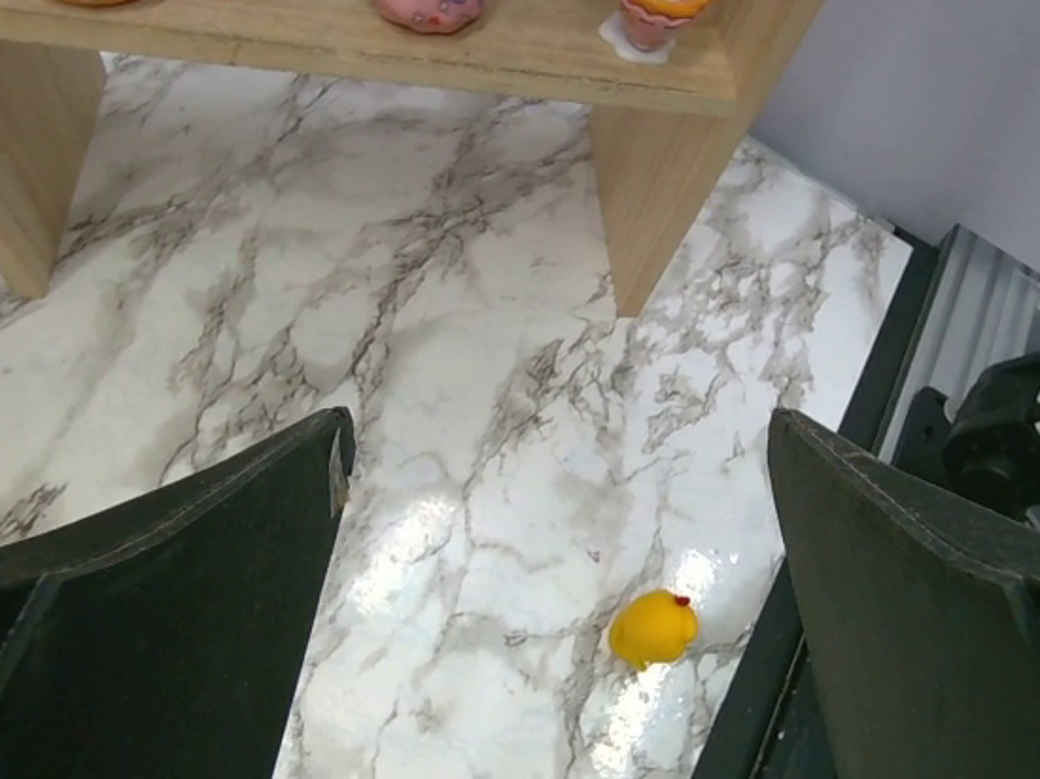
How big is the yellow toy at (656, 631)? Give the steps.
Real span ≈ 3.8 cm
Opposite edges: (630, 604), (680, 655)
Span in the image = √((680 − 630)² + (655 − 604)²) = 71 px
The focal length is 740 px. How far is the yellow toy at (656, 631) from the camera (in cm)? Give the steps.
Distance = focal length × real span / span in the image = 740 × 3.8 / 71 = 39.6 cm
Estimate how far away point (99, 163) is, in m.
0.508
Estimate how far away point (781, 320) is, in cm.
59.6
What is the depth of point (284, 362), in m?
0.472
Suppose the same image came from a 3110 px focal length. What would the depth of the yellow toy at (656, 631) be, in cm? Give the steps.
Distance = focal length × real span / span in the image = 3110 × 3.8 / 71 = 166.5 cm
